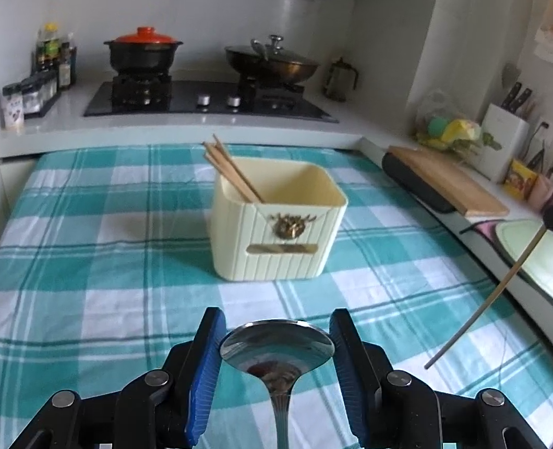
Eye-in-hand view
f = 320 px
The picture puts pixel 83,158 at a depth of 610 millimetres.
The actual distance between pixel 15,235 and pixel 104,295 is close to 218 millimetres.
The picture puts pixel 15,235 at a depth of 391 millimetres.
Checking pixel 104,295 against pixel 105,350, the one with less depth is pixel 105,350.
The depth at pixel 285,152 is 806 millimetres.
